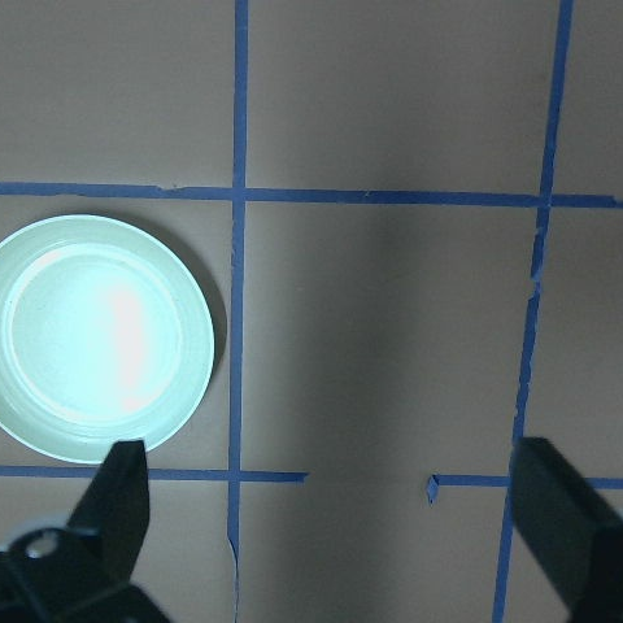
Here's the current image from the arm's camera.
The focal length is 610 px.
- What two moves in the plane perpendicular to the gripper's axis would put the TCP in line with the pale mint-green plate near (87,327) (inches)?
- Left by 7.0 inches, down by 1.8 inches
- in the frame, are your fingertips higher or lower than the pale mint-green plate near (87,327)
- Lower
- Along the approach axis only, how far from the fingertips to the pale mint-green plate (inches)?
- 12.8 inches
